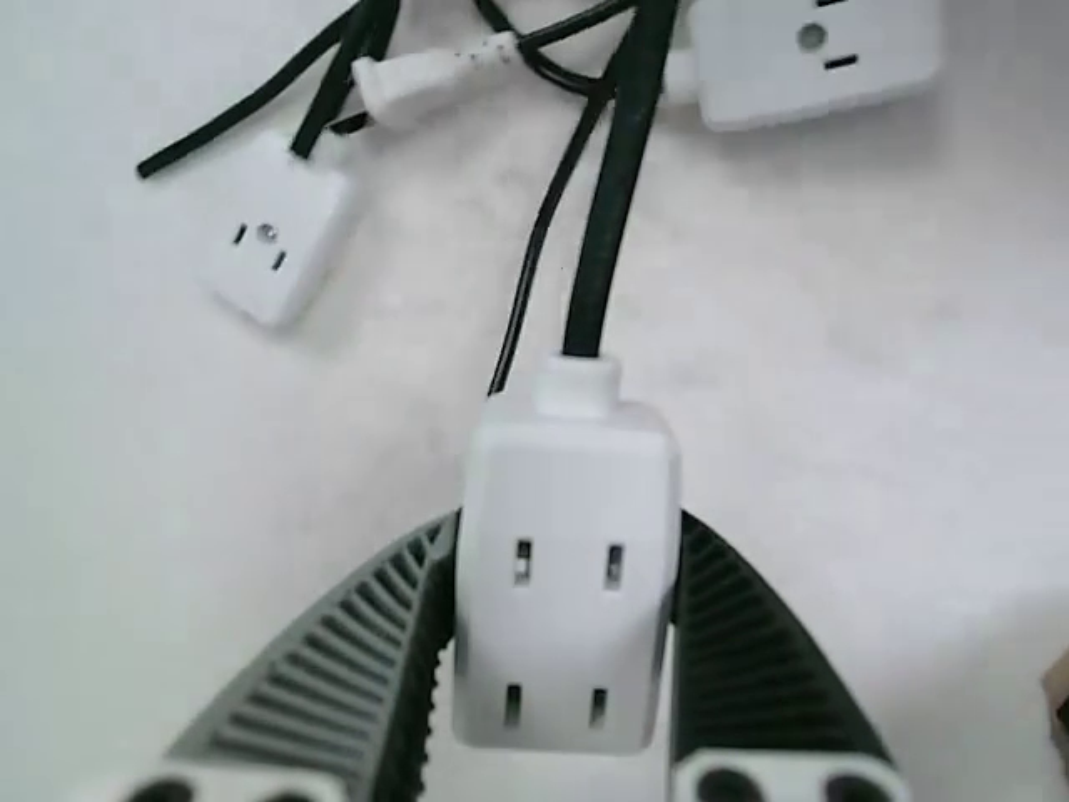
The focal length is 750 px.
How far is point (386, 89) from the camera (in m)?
0.184
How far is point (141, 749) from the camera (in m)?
0.312
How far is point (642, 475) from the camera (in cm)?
10.3
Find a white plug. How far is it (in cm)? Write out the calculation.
Position in the image: (570, 522)
Endpoints: (556, 748), (579, 360)
Apparent span = √((579 - 556)² + (748 - 360)²) = 389 px
True span ≈ 5.6 cm
Depth = focal length × true span / apparent span = 750 × 5.6 / 389 = 10.8 cm
